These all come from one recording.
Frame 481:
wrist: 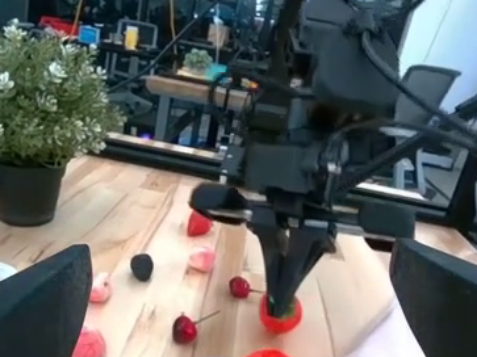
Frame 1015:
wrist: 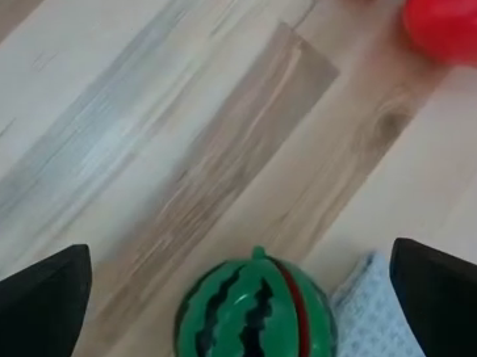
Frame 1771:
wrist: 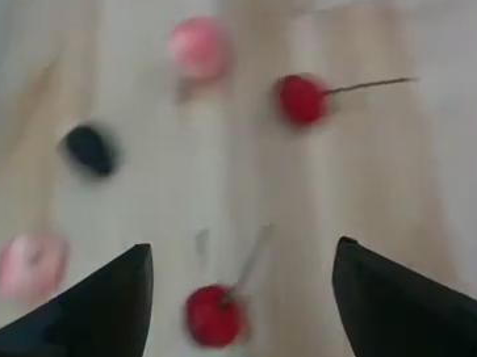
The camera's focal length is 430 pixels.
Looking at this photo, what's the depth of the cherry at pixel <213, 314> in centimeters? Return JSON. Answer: {"answer_cm": 15.9}
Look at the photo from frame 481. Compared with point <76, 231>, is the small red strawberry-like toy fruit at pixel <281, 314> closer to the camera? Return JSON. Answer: {"answer": true}
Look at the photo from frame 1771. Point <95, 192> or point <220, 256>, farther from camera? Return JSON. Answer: {"answer": "point <95, 192>"}
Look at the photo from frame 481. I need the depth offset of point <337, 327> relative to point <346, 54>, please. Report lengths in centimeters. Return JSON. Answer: {"answer_cm": 11.7}
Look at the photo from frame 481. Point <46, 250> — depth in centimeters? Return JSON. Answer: {"answer_cm": 45.6}
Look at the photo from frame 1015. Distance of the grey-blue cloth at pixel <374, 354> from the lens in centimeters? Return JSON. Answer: {"answer_cm": 20.5}
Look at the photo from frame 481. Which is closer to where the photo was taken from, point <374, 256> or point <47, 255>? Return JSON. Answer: {"answer": "point <47, 255>"}
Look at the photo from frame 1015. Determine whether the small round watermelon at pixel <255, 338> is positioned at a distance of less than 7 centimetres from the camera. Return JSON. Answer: {"answer": false}
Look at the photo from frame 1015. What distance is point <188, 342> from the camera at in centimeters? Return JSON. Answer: {"answer_cm": 15.9}
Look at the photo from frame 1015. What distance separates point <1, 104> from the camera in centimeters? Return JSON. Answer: {"answer_cm": 19.1}
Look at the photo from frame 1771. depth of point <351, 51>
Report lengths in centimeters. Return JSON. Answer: {"answer_cm": 20.2}
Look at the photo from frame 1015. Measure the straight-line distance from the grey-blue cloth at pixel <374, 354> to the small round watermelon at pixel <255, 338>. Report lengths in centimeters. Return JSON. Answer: {"answer_cm": 8.2}
